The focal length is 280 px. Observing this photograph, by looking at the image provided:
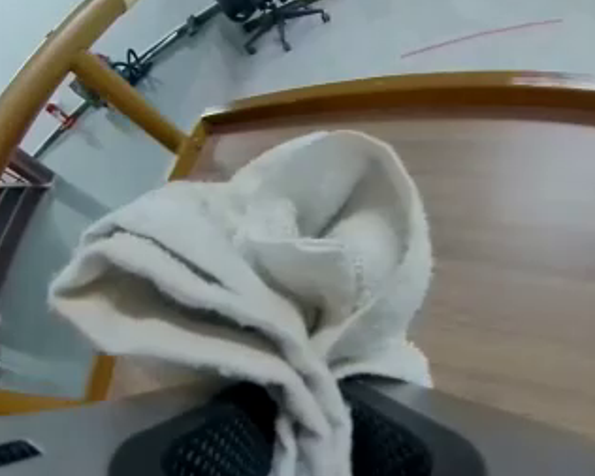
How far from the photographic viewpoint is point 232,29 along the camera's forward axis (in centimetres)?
199.9

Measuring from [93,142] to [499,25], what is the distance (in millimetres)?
2969

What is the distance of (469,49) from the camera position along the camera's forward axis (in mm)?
1034

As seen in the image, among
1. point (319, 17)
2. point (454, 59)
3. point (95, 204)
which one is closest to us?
point (454, 59)

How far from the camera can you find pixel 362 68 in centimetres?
127.9

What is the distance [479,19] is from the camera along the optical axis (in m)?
1.106

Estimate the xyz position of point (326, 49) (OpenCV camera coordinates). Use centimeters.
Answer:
(16.8, -112.9, 151.0)

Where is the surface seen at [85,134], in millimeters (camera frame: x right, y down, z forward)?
(-2072, -999, 2332)

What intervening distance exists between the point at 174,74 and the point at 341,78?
48.71 inches

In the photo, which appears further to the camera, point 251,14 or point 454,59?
point 251,14

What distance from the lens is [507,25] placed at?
3.312 feet

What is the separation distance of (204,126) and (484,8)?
1.861 m

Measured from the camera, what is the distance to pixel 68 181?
1.964 metres

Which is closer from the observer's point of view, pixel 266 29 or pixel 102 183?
pixel 102 183

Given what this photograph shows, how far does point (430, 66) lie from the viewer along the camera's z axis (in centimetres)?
108.8

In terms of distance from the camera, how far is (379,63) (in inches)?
49.09

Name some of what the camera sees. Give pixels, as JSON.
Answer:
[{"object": "cloth", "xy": [273, 251]}]

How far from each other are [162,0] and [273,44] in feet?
4.003
